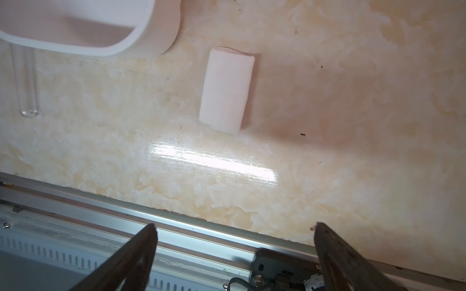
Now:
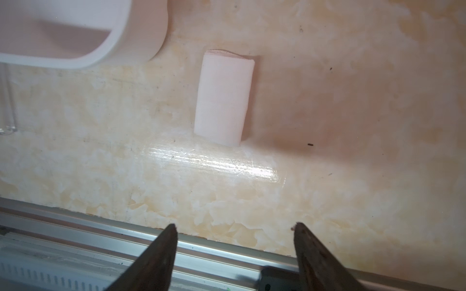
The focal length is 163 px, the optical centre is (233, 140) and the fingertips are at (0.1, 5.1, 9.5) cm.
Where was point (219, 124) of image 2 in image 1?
[222, 113]
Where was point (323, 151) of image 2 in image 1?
[314, 141]
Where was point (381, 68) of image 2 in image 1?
[365, 68]
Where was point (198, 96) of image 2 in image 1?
[204, 87]
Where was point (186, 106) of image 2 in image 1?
[192, 96]
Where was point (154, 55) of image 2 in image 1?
[166, 50]
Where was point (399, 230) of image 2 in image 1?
[382, 217]
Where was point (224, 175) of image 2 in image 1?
[225, 160]
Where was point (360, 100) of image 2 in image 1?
[347, 95]
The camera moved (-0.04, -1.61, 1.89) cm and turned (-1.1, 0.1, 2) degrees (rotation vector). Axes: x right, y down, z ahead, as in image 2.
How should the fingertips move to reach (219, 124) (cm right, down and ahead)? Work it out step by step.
In image 1: (222, 113)
Lens distortion: small, but non-square pixels can throw off triangulation
Depth by eye ~ 16.7 cm
Right of the camera = (x - centre x) * depth / focal length = (219 - 233) * 16.7 / 163 = -1.4 cm
Down from the camera = (y - centre y) * depth / focal length = (124 - 140) * 16.7 / 163 = -1.6 cm
From the fingertips = (right, down, depth) - fingertips = (-1.4, -1.6, 16.7) - (0.1, 5.1, 9.5) = (-1.5, -6.7, 7.2) cm
Between the fingers? no
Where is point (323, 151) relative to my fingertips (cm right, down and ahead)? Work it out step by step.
In image 1: (314, 141)
Lens distortion: small
With the camera's turn undone = (314, 141) rotated by (1.1, -0.1, -2) degrees = (314, 135)
Shift in y = 135 - 151 = -16 px
Pixels from centre = 135 - 140 = -5 px
Depth = (focal length * move down - pixels from centre * move ahead) / shift = (163 * (-1.61) - (-5) * 1.89) / (-16) = (-262.43 - (-9.45)) / (-16) = -252.98 / (-16) = 15.8 cm
Right of the camera = (x - centre x) * depth / focal length = (323 - 233) * 15.8 / 163 = 8.7 cm
Down from the camera = (y - centre y) * depth / focal length = (151 - 140) * 15.8 / 163 = 1.1 cm
From the fingertips = (right, down, depth) - fingertips = (8.7, 1.1, 15.8) - (0.1, 5.1, 9.5) = (8.6, -4.0, 6.3) cm
Between the fingers? no
